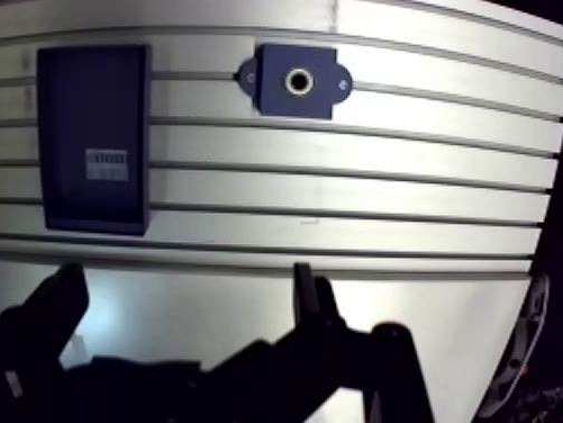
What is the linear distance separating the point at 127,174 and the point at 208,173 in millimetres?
92

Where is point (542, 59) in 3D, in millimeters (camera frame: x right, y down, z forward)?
(328, -192, 444)

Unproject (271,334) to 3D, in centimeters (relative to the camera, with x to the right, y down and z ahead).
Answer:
(-1.3, 16.1, 55.0)

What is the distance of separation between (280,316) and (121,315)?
0.682ft

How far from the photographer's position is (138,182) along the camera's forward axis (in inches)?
18.31

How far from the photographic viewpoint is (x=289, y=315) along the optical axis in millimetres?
539

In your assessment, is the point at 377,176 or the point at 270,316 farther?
the point at 270,316

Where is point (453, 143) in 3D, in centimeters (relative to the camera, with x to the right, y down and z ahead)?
(20.6, -8.2, 48.3)

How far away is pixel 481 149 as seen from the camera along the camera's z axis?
1.587 feet

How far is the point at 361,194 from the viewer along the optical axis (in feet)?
1.625

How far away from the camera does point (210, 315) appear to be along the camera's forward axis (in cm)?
53.3

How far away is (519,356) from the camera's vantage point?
0.581 metres

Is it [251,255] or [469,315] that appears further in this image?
[469,315]

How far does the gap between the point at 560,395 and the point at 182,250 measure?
2.414 metres

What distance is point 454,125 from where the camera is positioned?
470mm

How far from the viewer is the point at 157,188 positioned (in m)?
0.478

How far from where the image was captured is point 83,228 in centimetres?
45.8

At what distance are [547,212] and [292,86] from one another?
407 mm

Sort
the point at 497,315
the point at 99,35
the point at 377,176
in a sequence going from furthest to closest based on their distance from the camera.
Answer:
the point at 497,315
the point at 377,176
the point at 99,35

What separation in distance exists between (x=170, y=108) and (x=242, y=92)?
0.261ft

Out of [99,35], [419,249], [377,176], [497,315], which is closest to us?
[99,35]

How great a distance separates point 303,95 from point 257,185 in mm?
117
